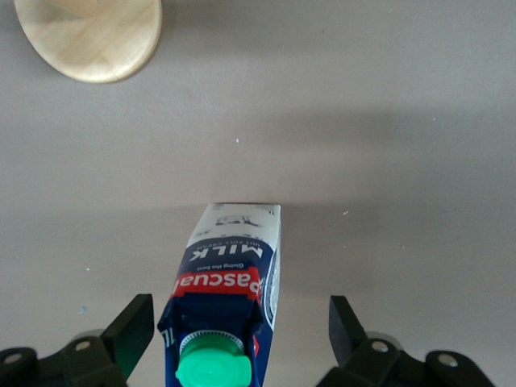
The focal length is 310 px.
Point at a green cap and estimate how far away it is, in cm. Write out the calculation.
Location: (212, 360)
Edge pixels: (180, 359), (248, 359)
Apparent size = 248 - 180 = 68 px
True size ≈ 3.2 cm
Depth = focal length · true size / apparent size = 310 · 3.2 / 68 = 14.6 cm
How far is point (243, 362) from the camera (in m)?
0.14
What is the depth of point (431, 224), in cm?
32.8
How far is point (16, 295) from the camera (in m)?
0.37
